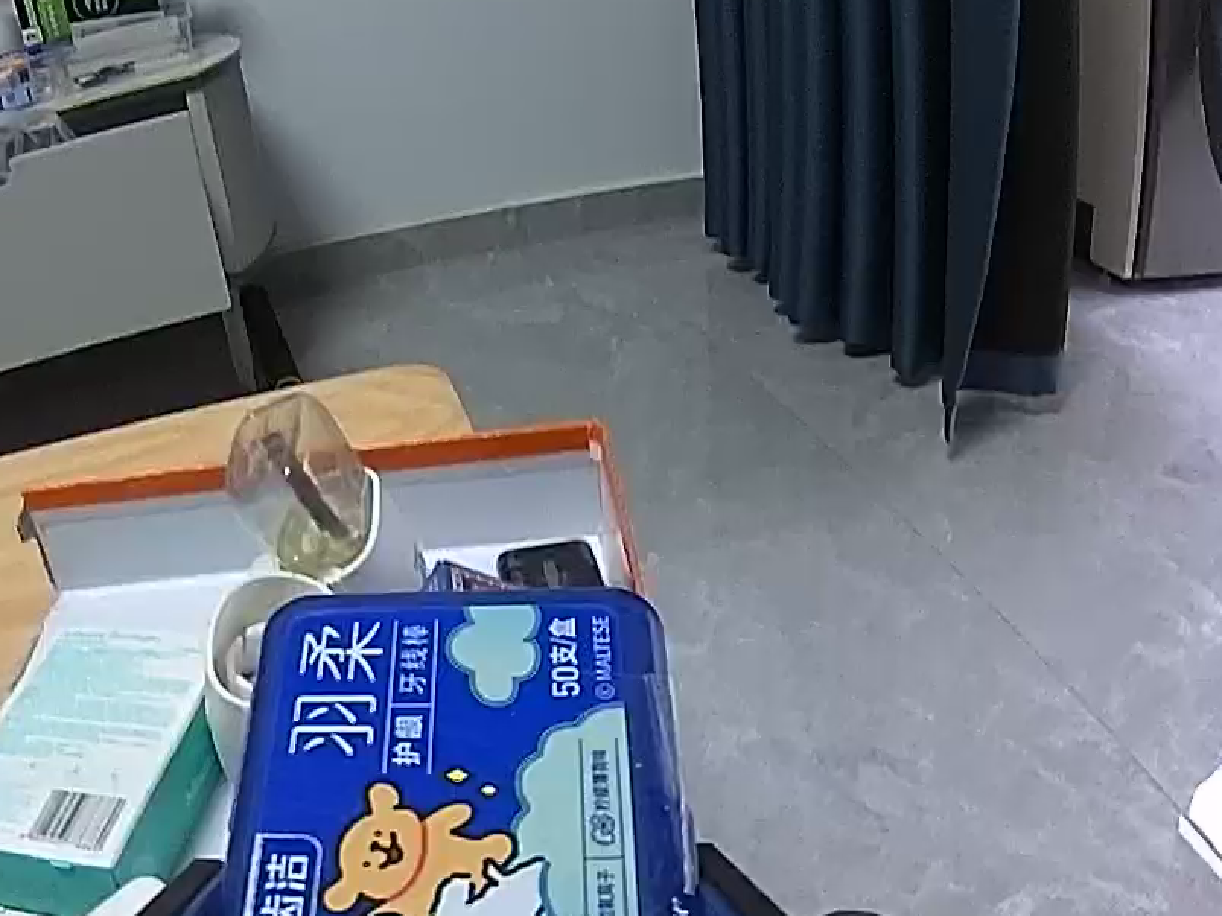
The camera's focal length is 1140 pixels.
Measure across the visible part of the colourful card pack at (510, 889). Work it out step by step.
Physical span ~ 5.0 cm
Opposite edges: (220, 888), (692, 890)
Apparent span = sqrt((692 - 220)**2 + (890 - 888)**2) = 472 px
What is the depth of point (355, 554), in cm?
34.4
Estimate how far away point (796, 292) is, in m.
1.38
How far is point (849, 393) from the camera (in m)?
1.29
